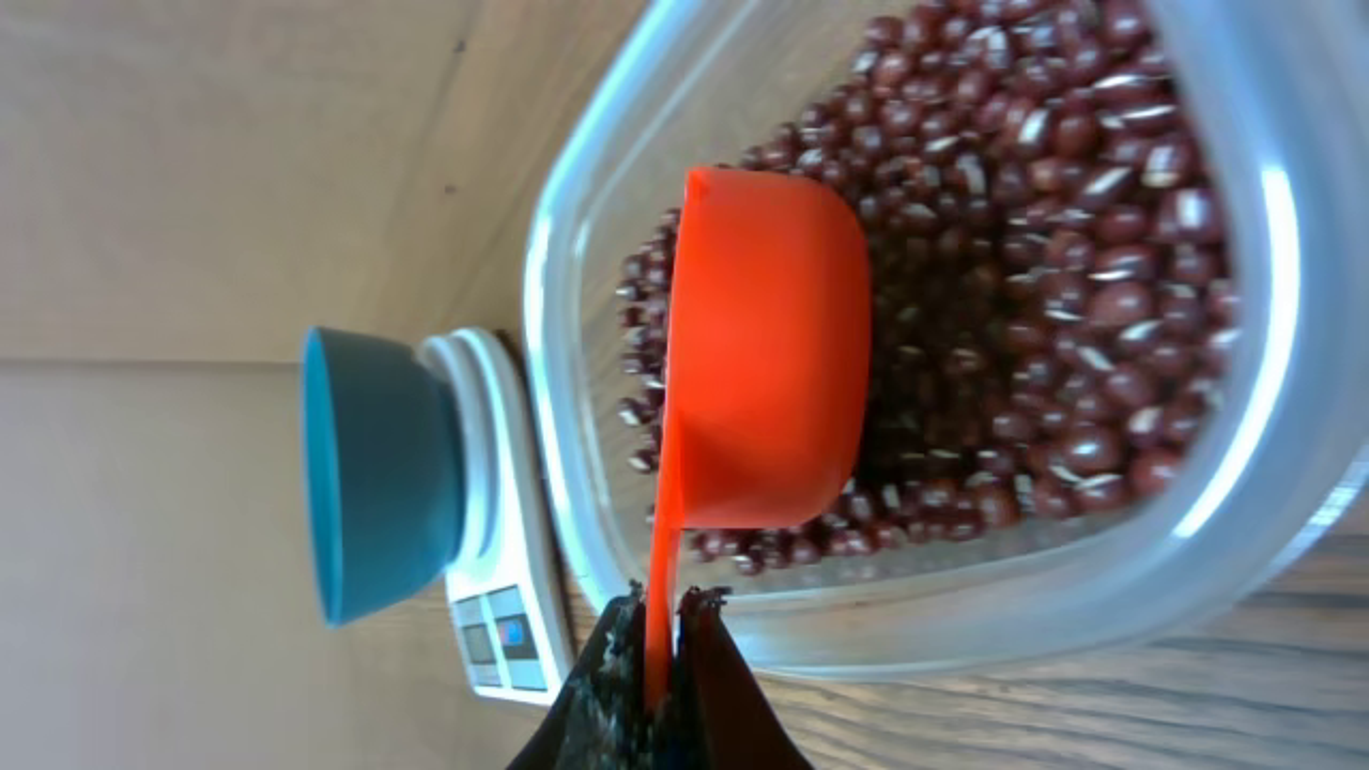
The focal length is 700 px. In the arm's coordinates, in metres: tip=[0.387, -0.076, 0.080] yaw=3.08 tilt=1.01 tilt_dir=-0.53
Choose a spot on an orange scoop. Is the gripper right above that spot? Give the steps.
Orange scoop: at (766, 353)
Where the gripper would land: (920, 569)
Gap right in the image ≈ 0.005 m (measured in the arm's xy plane; from this camera angle, the point appears left of the landing spot)
Gap up in the image ≈ 0.038 m
Image right, in the arm's axes = (cos(yaw), sin(yaw)) = (cos(3.08), sin(3.08)) = (-0.998, 0.062)
Image up, in the arm's axes = (-sin(yaw), cos(yaw)) = (-0.062, -0.998)
Move = gap right × image right + gap up × image up = 0.005 × (-0.998, 0.062) + 0.038 × (-0.062, -0.998) = (-0.007, -0.038) m
New position = tip + move = (0.387, -0.076) + (-0.007, -0.038) = (0.380, -0.114) m
Length of the move = √((-0.007)² + (-0.038)²) = 0.039 m
Lined up (within 0.02 m)? 0.039 ≥ 0.02, so no
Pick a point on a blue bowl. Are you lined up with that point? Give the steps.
Blue bowl: at (381, 445)
Where the gripper would land: (920, 569)
Gap right in the image ≈ -0.273 m
Gap up in the image ≈ -0.007 m (measured in the arm's xy plane; from this camera angle, the point appears above the landing spot)
Image right, in the arm's axes = (cos(yaw), sin(yaw)) = (cos(3.08), sin(3.08)) = (-0.998, 0.062)
Image up, in the arm's axes = (-sin(yaw), cos(yaw)) = (-0.062, -0.998)
Move = gap right × image right + gap up × image up = -0.273 × (-0.998, 0.062) + (-0.007) × (-0.062, -0.998) = (0.273, -0.010) m
New position = tip + move = (0.387, -0.076) + (0.273, -0.010) = (0.660, -0.086) m
Length of the move = √(0.273² + (-0.010)²) = 0.273 m
Lined up (within 0.02 m)? 0.273 ≥ 0.02, so no
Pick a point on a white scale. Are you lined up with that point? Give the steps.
White scale: at (501, 574)
Where the gripper would land: (920, 569)
Gap right in the image ≈ -0.281 m
Gap up in the image ≈ -0.081 m
Image right, in the arm's axes = (cos(yaw), sin(yaw)) = (cos(3.08), sin(3.08)) = (-0.998, 0.062)
Image up, in the arm's axes = (-sin(yaw), cos(yaw)) = (-0.062, -0.998)
Move = gap right × image right + gap up × image up = -0.281 × (-0.998, 0.062) + (-0.081) × (-0.062, -0.998) = (0.285, 0.063) m
New position = tip + move = (0.387, -0.076) + (0.285, 0.063) = (0.672, -0.013) m
Length of the move = √(0.285² + 0.063²) = 0.292 m
Lined up (within 0.02 m)? 0.292 ≥ 0.02, so no
